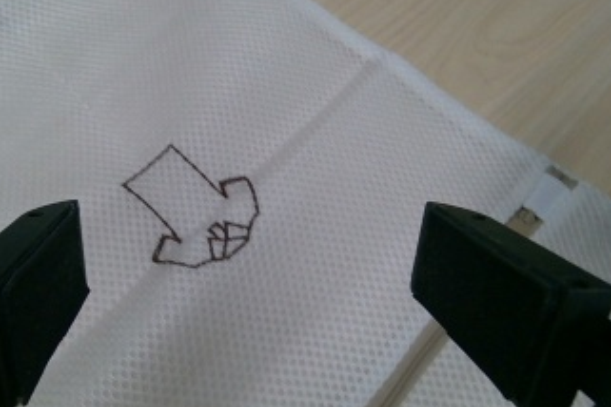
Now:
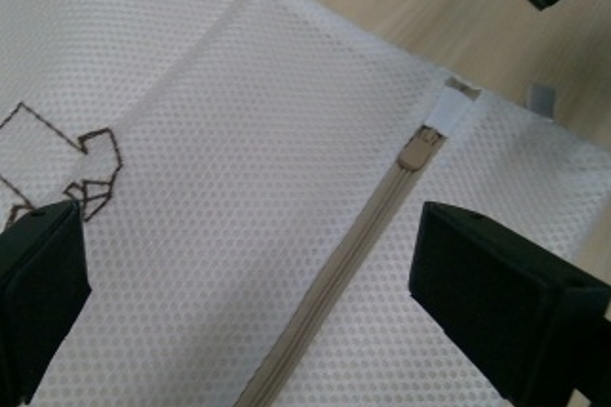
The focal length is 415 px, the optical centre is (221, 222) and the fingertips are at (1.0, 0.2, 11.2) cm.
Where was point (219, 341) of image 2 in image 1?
[328, 388]
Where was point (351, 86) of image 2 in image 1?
[459, 163]
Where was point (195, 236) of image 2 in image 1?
[318, 284]
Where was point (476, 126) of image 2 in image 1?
[572, 213]
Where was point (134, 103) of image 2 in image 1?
[268, 157]
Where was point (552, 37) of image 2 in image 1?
out of view
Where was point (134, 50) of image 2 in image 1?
[270, 108]
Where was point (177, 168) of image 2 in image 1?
[306, 221]
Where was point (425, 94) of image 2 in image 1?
[525, 178]
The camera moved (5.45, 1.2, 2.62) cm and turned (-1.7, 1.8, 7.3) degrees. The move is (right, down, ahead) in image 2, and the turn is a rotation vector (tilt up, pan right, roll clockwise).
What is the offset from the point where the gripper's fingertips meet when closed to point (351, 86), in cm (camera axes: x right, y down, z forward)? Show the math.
Match in image 1: (459, 163)
Lens distortion: small
Without the rotation = (459, 163) rotated by (1.7, -1.8, -7.3) degrees = (433, 123)
Disparity in x = 433 - 351 = 82 px
Pixels from centre = 433 - 221 = 212 px
Depth = (focal length * move right - pixels from centre * move ahead) / disparity = (415 * 5.45 - 212 * 2.62) / 82 = (2261.75 - 555.44) / 82 = 1706.31 / 82 = 20.8 cm
Right of the camera = (x - centre x) * depth / focal length = (351 - 221) * 20.8 / 415 = 6.5 cm
Down from the camera = (y - centre y) * depth / focal length = (86 - 222) * 20.8 / 415 = -6.8 cm
From the fingertips = (right, down, depth) - fingertips = (6.5, -6.8, 20.8) - (1.0, 0.2, 11.2) = (5.5, -7.0, 9.6) cm
Between the fingers? no
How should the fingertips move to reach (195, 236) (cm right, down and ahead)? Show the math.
Match in image 1: (318, 284)
Lens distortion: small
Without the rotation = (318, 284) rotated by (1.7, -1.8, -7.3) degrees = (310, 259)
Disparity in x = 310 - 195 = 115 px
Pixels from centre = 310 - 221 = 89 px
Depth = (focal length * move right - pixels from centre * move ahead) / disparity = (415 * 5.45 - 89 * 2.62) / 115 = (2261.75 - 233.18) / 115 = 2028.57 / 115 = 17.6 cm
Right of the camera = (x - centre x) * depth / focal length = (195 - 221) * 17.6 / 415 = -1.1 cm
Down from the camera = (y - centre y) * depth / focal length = (236 - 222) * 17.6 / 415 = 0.6 cm
From the fingertips = (right, down, depth) - fingertips = (-1.1, 0.6, 17.6) - (1.0, 0.2, 11.2) = (-2.1, 0.4, 6.4) cm
Between the fingers? no
